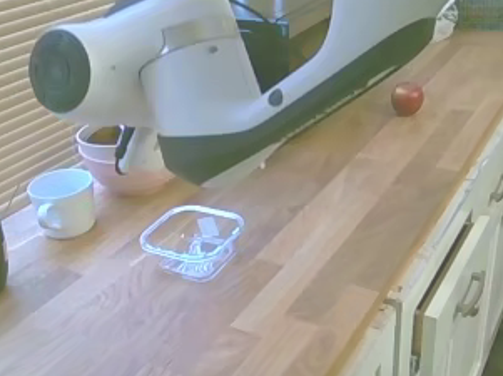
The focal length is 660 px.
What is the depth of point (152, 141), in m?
0.735
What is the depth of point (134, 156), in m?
0.713
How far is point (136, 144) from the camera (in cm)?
71.1
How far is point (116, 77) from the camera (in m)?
0.539
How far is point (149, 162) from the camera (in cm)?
74.9
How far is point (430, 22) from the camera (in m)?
0.445
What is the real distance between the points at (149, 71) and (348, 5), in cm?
18.6
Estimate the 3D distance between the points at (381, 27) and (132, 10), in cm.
21.4
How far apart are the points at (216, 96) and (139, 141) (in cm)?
20.2
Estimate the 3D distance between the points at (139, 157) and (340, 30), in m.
0.333
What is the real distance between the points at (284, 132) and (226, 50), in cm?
9.0
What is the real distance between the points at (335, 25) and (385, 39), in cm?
3.7
